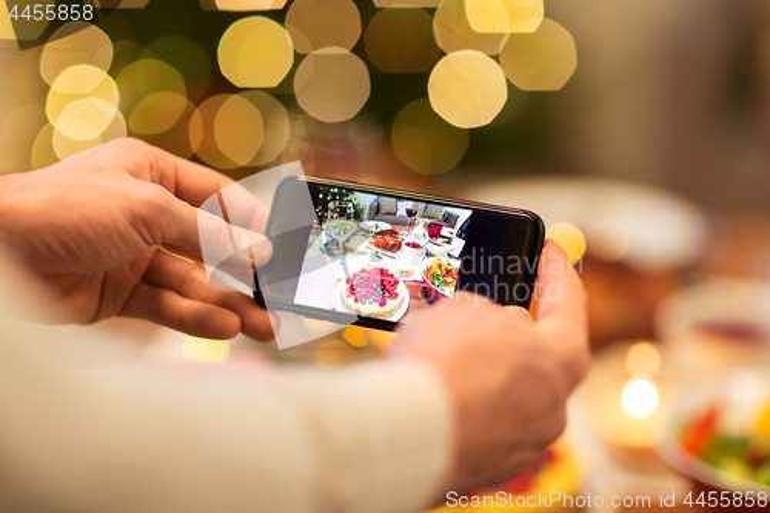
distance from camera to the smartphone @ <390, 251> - 253 millimeters
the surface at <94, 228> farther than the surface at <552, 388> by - 46 millimeters
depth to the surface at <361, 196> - 255 millimeters
